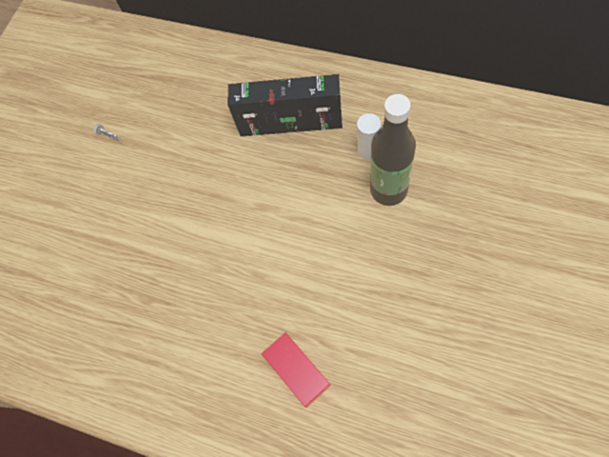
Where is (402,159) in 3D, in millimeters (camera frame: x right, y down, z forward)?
(131, -91, 720)

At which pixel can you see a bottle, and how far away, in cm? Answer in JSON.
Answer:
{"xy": [392, 153], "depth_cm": 71.1}

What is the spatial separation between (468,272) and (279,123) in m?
0.380

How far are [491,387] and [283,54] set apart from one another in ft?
2.137

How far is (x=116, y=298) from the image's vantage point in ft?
2.757

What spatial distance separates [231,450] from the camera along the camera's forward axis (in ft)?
2.435

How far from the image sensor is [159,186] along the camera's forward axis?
35.67 inches

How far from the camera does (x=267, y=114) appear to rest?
866 mm

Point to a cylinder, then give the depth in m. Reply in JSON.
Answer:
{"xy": [366, 133], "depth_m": 0.810}

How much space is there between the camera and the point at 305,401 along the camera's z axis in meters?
0.732

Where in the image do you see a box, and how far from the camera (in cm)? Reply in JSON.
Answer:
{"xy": [285, 105], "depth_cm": 84.3}

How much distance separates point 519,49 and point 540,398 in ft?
2.369

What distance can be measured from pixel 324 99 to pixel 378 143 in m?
0.159

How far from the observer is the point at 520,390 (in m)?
0.733

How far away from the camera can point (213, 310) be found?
2.682 ft

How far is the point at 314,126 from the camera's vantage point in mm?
901

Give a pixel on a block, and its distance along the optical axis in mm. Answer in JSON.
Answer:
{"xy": [296, 369], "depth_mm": 748}

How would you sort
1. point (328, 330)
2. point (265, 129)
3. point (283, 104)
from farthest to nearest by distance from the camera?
point (265, 129) → point (283, 104) → point (328, 330)

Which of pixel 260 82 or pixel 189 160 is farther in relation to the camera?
pixel 189 160

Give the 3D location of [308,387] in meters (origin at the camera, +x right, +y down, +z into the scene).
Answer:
(0.006, 0.217, 0.737)
